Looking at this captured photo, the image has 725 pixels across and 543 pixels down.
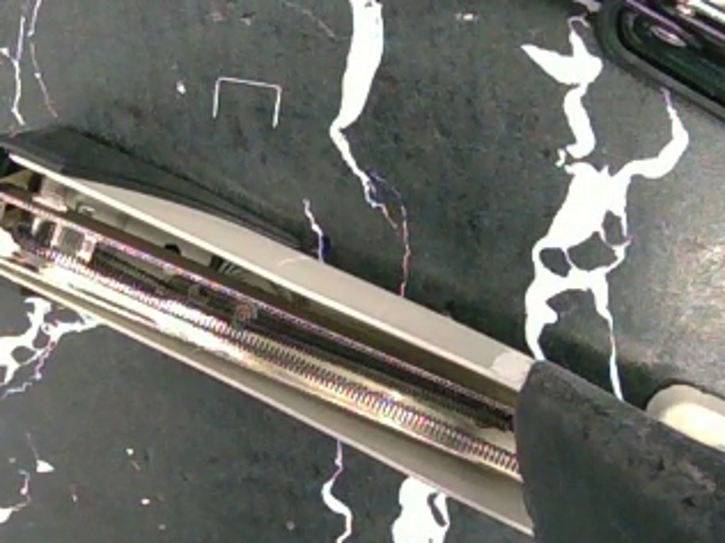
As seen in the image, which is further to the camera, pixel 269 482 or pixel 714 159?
pixel 269 482

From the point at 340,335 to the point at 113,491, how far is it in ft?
0.236

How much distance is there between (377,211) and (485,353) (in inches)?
1.32

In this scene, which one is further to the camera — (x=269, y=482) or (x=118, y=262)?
(x=269, y=482)

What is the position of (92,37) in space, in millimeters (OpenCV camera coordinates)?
(-53, -46, 190)

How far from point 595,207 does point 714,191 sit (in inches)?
0.79

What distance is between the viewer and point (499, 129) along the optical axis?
0.184 m

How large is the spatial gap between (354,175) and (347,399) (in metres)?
0.042

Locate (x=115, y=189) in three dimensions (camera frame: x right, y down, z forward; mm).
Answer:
(-46, -15, 179)

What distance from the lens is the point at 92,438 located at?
0.216 metres

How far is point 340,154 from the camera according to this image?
0.622 feet

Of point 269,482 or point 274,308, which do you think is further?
point 269,482

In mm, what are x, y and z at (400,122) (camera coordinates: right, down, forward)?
(6, -28, 187)

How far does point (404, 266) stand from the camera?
0.194m

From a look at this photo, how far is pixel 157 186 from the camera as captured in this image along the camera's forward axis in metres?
0.190

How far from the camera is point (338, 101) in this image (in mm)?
187

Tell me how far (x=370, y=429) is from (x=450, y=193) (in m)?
0.046

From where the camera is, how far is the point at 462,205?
7.45 inches

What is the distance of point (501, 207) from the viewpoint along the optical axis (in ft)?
0.618

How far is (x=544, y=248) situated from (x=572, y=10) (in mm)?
43

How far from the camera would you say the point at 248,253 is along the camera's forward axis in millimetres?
182
